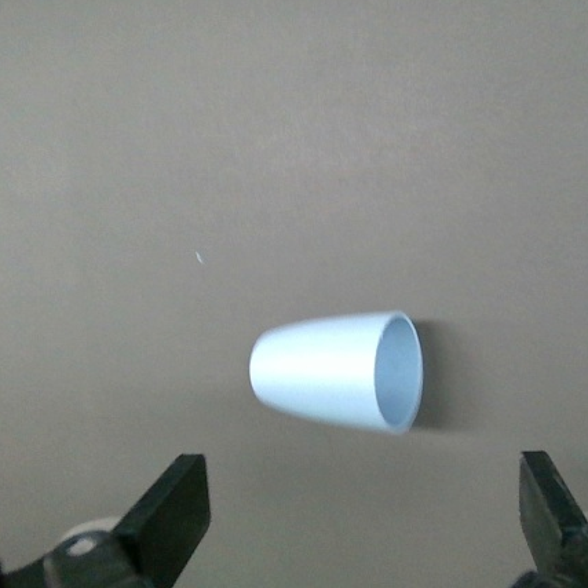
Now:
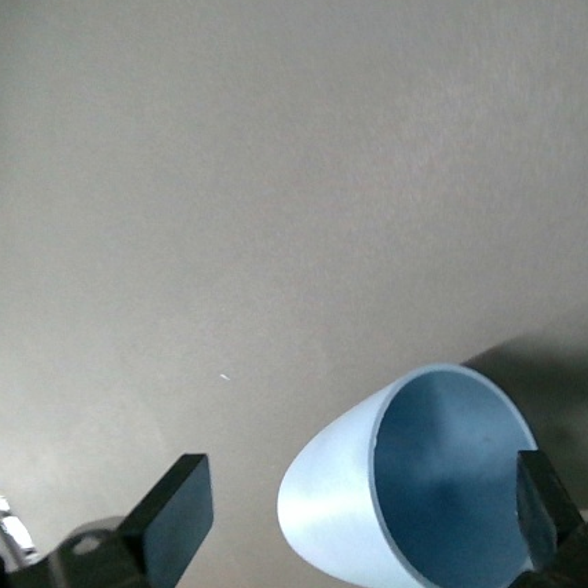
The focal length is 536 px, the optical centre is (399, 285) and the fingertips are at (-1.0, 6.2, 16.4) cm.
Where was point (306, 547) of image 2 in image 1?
[278, 396]
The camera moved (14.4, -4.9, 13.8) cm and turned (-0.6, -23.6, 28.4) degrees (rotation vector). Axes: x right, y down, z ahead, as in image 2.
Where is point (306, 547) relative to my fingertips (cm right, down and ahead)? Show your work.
Match in image 1: (278, 396)
Lens distortion: small
With the camera's turn undone = (278, 396) rotated by (0.6, 23.6, -28.4) degrees = (560, 382)
Disparity in x = 560 - 306 = 254 px
Pixels from centre = 560 - 399 = 161 px
Depth = (focal length * move right - pixels from centre * move ahead) / disparity = (536 * 14.4 - 161 * 13.8) / 254 = (7718.4 - 2221.8) / 254 = 5496.6 / 254 = 21.6 cm
Right of the camera = (x - centre x) * depth / focal length = (306 - 399) * 21.6 / 536 = -3.7 cm
Down from the camera = (y - centre y) * depth / focal length = (547 - 285) * 21.6 / 536 = 10.6 cm
From the fingertips = (right, down, depth) - fingertips = (-3.7, 10.6, 21.6) - (-1.0, 6.2, 16.4) = (-2.7, 4.4, 5.2) cm
Would the fingertips close on that exact spot? no
